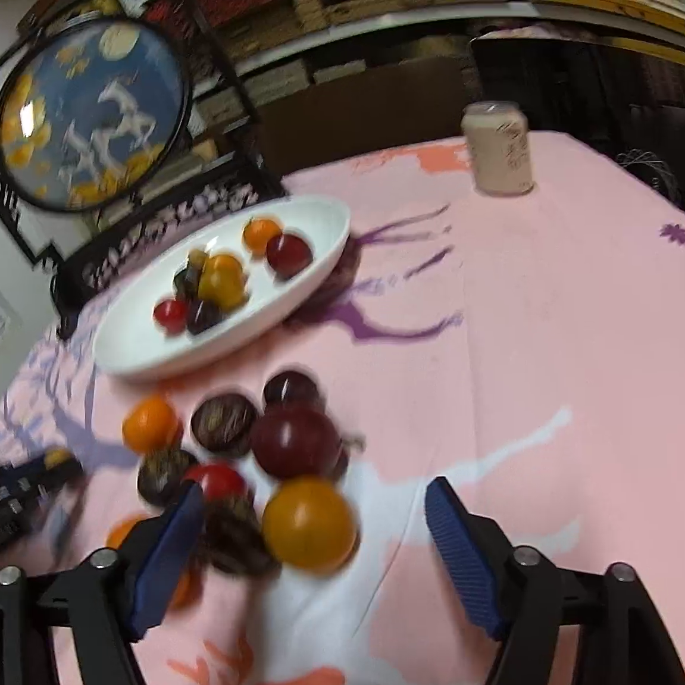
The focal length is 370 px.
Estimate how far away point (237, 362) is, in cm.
24.7
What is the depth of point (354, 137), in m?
0.914
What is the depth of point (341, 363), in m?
0.213
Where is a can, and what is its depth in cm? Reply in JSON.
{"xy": [495, 127], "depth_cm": 23.7}
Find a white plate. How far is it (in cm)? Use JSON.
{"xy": [131, 347], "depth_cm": 30.6}
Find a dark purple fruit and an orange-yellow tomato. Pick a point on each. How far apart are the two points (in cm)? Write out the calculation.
Dark purple fruit: pixel (293, 439), depth ≈ 14.8 cm
Orange-yellow tomato: pixel (310, 530), depth ≈ 12.2 cm
Difference across the image ≈ 3.0 cm
Depth difference = 14.8 − 12.2 = 2.6 cm
Straight-line distance = √(difference across the image² + depth difference²) = √(3.0² + 2.6²) = 4.0 cm
